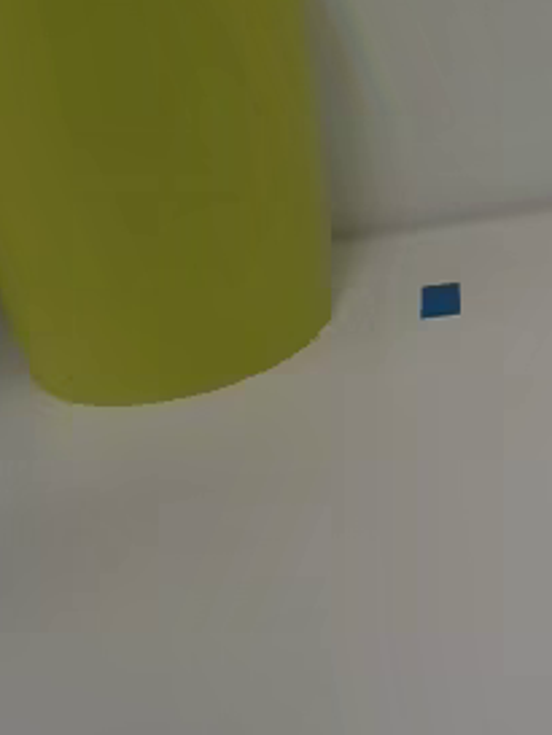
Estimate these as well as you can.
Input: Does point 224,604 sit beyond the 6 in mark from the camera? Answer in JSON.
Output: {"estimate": true}
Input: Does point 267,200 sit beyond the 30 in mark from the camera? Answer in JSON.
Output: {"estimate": false}
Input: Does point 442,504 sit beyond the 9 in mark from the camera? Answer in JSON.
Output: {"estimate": true}
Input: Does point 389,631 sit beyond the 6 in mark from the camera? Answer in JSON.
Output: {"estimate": true}
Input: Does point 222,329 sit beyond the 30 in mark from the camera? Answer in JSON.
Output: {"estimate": false}
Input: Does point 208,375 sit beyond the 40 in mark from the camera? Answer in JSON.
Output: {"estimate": false}
